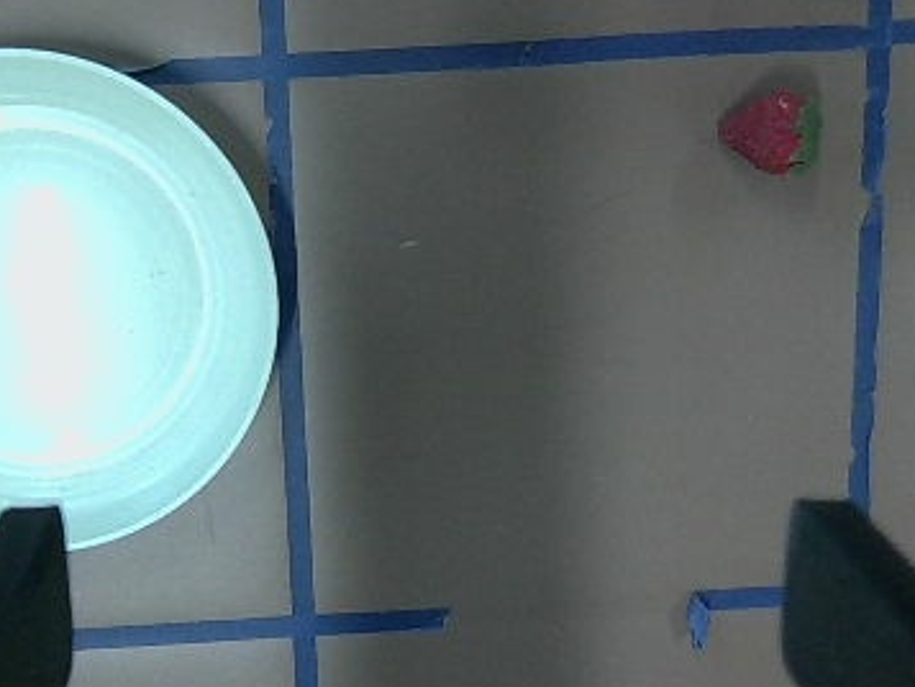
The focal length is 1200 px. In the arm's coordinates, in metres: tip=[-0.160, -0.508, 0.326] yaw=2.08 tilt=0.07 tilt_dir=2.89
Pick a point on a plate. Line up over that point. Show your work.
Plate: pixel (19, 288)
Going straight down, the gripper lands at: (349, 214)
Offset right in the image: about -0.131 m
Offset up in the image: about -0.026 m
Image right, in the arm's axes = (cos(yaw), sin(yaw)) = (cos(2.08), sin(2.08)) = (-0.487, 0.873)
Image up, in the arm's axes = (-sin(yaw), cos(yaw)) = (-0.873, -0.487)
Move = offset right * image right + offset up * image up = -0.131 * (-0.487, 0.873) + (-0.026) * (-0.873, -0.487) = (0.086, -0.102) m
New position = tip + move = (-0.160, -0.508) + (0.086, -0.102) = (-0.074, -0.610) m
Length of the move = sqrt(0.086^2 + (-0.102)^2) = 0.133 m
Already lined up (within 0.02 m)? 0.133 >= 0.02, so no
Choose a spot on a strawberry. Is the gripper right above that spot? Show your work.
Strawberry: pixel (770, 129)
Going straight down, the gripper lands at: (349, 214)
Offset right in the image: about 0.158 m
Offset up in the image: about 0.033 m
Image right, in the arm's axes = (cos(yaw), sin(yaw)) = (cos(2.08), sin(2.08)) = (-0.487, 0.873)
Image up, in the arm's axes = (-sin(yaw), cos(yaw)) = (-0.873, -0.487)
Move = offset right * image right + offset up * image up = 0.158 * (-0.487, 0.873) + 0.033 * (-0.873, -0.487) = (-0.106, 0.122) m
New position = tip + move = (-0.160, -0.508) + (-0.106, 0.122) = (-0.266, -0.386) m
Length of the move = sqrt((-0.106)^2 + 0.122^2) = 0.162 m
Lined up (within 0.02 m)? 0.162 >= 0.02, so no
